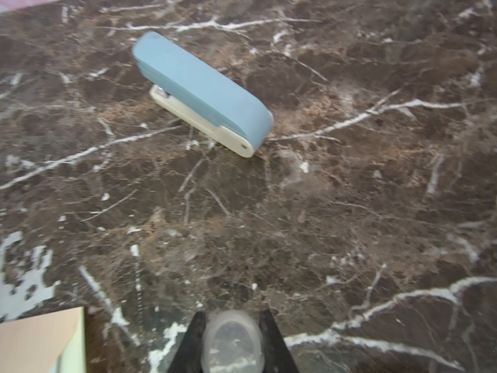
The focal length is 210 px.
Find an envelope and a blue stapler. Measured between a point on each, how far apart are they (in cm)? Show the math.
Envelope: pixel (40, 343), depth ≈ 19.2 cm
Blue stapler: pixel (191, 89), depth ≈ 18.9 cm
Gap across the image ≈ 25.8 cm
Depth gap = 19.2 - 18.9 = 0.3 cm
Straight-line distance = √(gap across the image² + depth gap²) = √(25.8² + 0.3²) = 25.8 cm
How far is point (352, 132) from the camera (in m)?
0.219
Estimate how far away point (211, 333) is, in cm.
8.1
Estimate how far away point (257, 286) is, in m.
0.185
